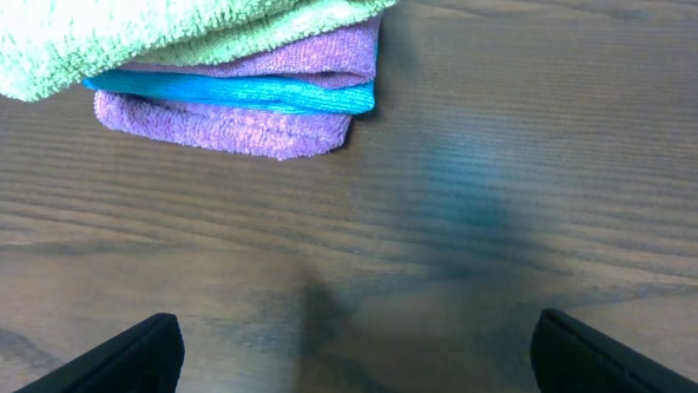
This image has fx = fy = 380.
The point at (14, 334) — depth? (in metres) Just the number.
0.182

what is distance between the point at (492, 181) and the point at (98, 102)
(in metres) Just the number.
0.228

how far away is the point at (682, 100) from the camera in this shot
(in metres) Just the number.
0.214

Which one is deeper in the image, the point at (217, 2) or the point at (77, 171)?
point at (77, 171)

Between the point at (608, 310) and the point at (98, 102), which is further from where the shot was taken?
point at (98, 102)

